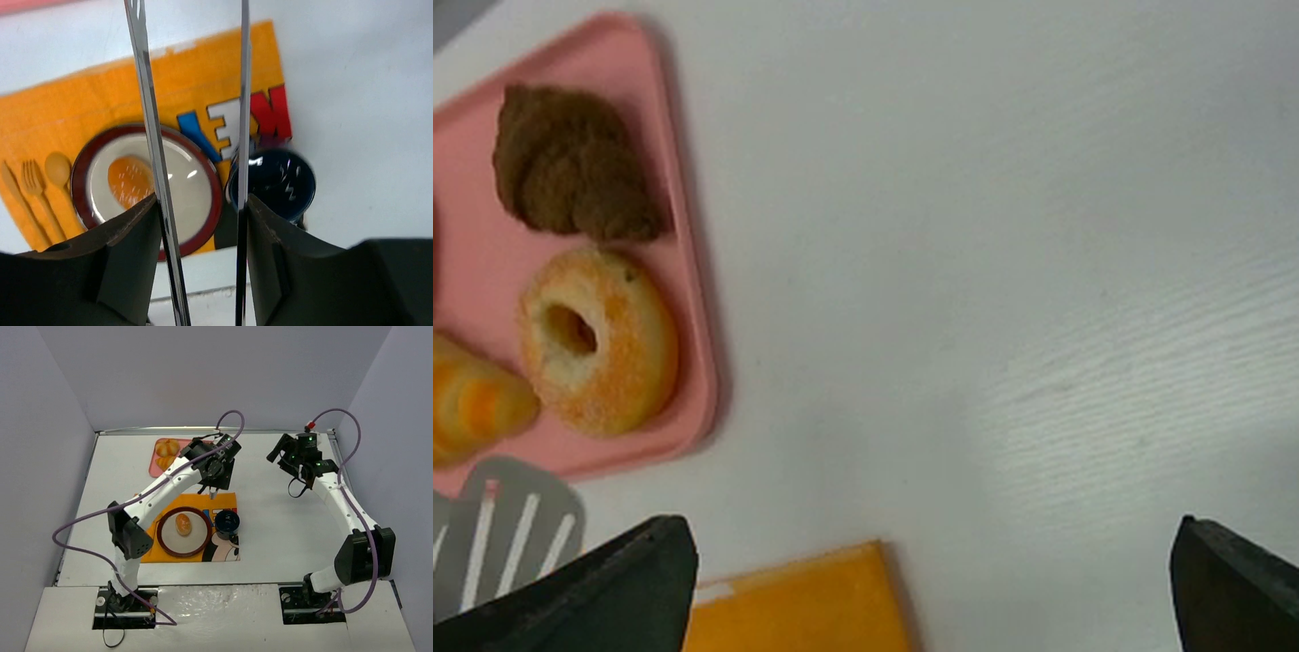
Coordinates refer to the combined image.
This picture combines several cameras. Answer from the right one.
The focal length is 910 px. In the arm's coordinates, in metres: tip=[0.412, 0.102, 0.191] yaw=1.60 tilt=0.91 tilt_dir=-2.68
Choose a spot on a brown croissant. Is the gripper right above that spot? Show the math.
Brown croissant: pixel (573, 164)
Going straight down, the gripper lands at: (1200, 444)
Error right in the picture ≈ -0.272 m
Error up in the picture ≈ 0.122 m
Picture right, in the arm's axes = (cos(yaw), sin(yaw)) = (cos(1.60), sin(1.60)) = (-0.029, 1.000)
Picture up, in the arm's axes = (-sin(yaw), cos(yaw)) = (-1.000, -0.029)
Move = error right × picture right + error up × picture up = -0.272 × (-0.029, 1.000) + 0.122 × (-1.000, -0.029) = (-0.114, -0.276) m
Goal = tip + move = (0.412, 0.102) + (-0.114, -0.276) = (0.298, -0.174) m
Distance to move = √((-0.114)² + (-0.276)²) = 0.299 m
Lined up (within 0.02 m)? 0.299 ≥ 0.02, so no
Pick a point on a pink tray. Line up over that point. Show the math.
Pink tray: pixel (672, 210)
Going straight down, the gripper lands at: (1200, 444)
Error right in the picture ≈ -0.246 m
Error up in the picture ≈ 0.104 m
Picture right, in the arm's axes = (cos(yaw), sin(yaw)) = (cos(1.60), sin(1.60)) = (-0.029, 1.000)
Picture up, in the arm's axes = (-sin(yaw), cos(yaw)) = (-1.000, -0.029)
Move = error right × picture right + error up × picture up = -0.246 × (-0.029, 1.000) + 0.104 × (-1.000, -0.029) = (-0.097, -0.249) m
Goal = tip + move = (0.412, 0.102) + (-0.097, -0.249) = (0.315, -0.147) m
Distance to move = √((-0.097)² + (-0.249)²) = 0.267 m
Already lined up (within 0.02 m)? 0.267 ≥ 0.02, so no
